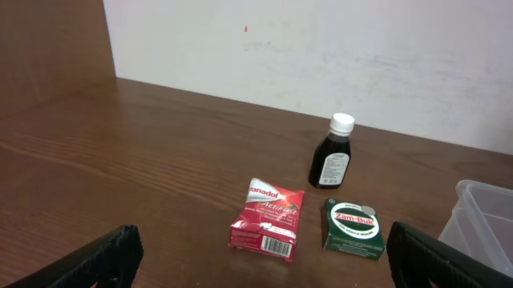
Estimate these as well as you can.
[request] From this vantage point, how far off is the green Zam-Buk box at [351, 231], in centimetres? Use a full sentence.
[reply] From where the picture was taken, the green Zam-Buk box at [351, 231] is about 28.7 cm away.
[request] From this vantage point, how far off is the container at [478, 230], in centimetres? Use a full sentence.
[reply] From where the picture was taken, the container at [478, 230] is about 20.8 cm away.
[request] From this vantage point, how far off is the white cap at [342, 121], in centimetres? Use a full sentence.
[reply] From where the picture was taken, the white cap at [342, 121] is about 33.5 cm away.
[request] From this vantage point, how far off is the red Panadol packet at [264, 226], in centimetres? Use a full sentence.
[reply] From where the picture was taken, the red Panadol packet at [264, 226] is about 26.7 cm away.
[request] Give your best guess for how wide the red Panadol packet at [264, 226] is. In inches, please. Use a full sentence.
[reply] A gripper closing on the red Panadol packet at [264, 226] needs an opening of about 2.4 in.
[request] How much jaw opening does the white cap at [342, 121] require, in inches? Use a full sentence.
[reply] The estimated width of the white cap at [342, 121] is 1.1 in.
